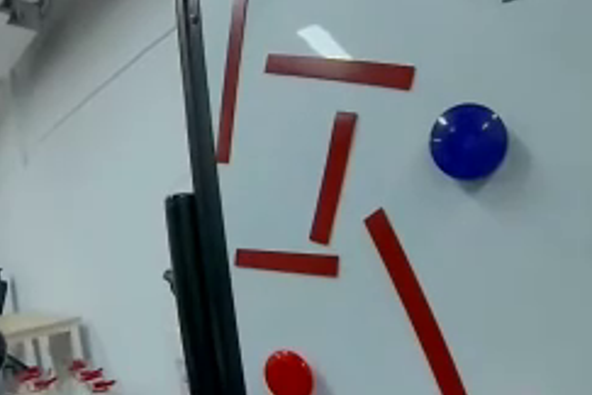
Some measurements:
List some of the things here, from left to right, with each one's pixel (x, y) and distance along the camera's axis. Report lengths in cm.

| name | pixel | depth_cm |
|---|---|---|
| red magnetic strip | [288, 262] | 18.8 |
| red magnetic strip | [342, 132] | 16.7 |
| red magnetic strip | [391, 76] | 15.0 |
| blue round magnet | [468, 140] | 12.4 |

